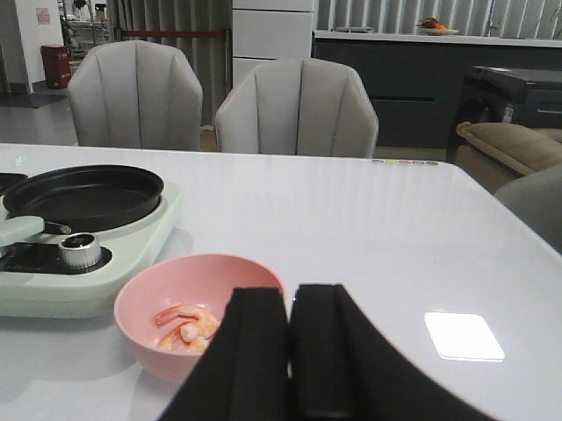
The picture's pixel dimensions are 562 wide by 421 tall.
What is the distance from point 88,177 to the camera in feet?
1.819

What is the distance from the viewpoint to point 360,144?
125.3cm

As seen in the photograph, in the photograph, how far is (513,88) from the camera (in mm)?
1752

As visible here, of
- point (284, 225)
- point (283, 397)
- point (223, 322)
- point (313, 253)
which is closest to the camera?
point (283, 397)

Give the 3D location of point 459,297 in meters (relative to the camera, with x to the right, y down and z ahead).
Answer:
(0.192, 0.103, 0.461)

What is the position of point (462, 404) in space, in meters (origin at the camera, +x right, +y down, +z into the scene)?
(0.028, 0.031, 0.066)

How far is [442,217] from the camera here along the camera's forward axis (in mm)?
647

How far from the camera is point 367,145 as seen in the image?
4.060 feet

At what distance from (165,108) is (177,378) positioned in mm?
1588

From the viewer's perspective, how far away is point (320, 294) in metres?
0.106

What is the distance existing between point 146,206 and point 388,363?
42.1 cm

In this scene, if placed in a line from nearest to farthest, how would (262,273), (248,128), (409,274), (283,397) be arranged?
(283,397)
(262,273)
(409,274)
(248,128)

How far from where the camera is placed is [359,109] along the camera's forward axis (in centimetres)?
125.4

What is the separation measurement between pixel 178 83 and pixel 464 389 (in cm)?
158.5

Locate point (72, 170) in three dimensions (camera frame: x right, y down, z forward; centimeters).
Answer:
(-25.9, -3.8, 54.7)

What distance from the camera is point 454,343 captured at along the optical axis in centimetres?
39.5

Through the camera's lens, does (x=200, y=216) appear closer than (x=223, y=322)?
No

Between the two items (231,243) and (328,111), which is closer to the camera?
(231,243)

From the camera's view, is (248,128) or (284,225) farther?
(248,128)

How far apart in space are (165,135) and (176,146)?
0.069 metres

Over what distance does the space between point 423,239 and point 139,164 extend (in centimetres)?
53.0

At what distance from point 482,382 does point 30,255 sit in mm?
399

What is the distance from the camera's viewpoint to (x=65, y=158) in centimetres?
84.0
